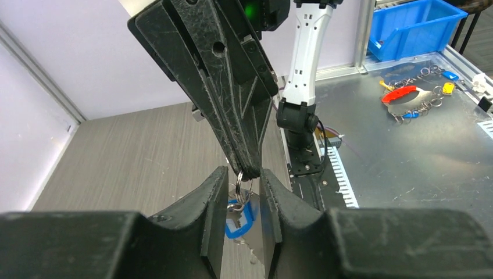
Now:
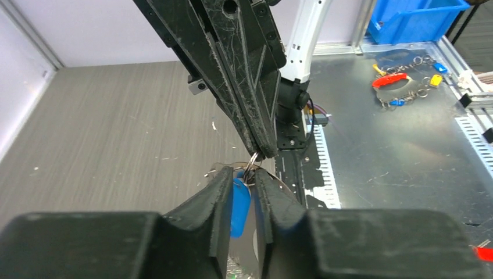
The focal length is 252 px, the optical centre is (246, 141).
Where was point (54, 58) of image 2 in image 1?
[77, 113]
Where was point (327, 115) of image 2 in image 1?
[340, 136]
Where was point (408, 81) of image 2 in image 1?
[419, 92]
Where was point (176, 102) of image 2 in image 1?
[189, 140]
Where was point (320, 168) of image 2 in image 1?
[339, 190]
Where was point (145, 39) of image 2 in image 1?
[157, 86]
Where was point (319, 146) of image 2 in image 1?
[336, 168]
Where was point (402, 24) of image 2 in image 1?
[401, 39]
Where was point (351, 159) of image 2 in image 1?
[371, 178]
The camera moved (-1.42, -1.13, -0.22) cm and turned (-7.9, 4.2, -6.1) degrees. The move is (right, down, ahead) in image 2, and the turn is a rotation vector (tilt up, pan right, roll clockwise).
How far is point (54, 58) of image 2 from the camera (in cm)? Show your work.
Match in image 1: (77, 113)
Lens distortion: small
With the camera's turn undone = (77, 113) rotated by (7.9, -4.2, 6.1) degrees = (49, 54)
Parallax in x = 49 − 54 = -5 px, too small to triangulate
Estimated depth ≈ 84.0 cm
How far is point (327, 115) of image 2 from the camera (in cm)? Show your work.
Match in image 1: (340, 136)
Lens distortion: small
With the camera's turn undone = (340, 136) rotated by (7.9, -4.2, 6.1) degrees = (322, 110)
Parallax in x = 322 − 327 = -5 px, too small to triangulate
Estimated depth ≈ 66.2 cm
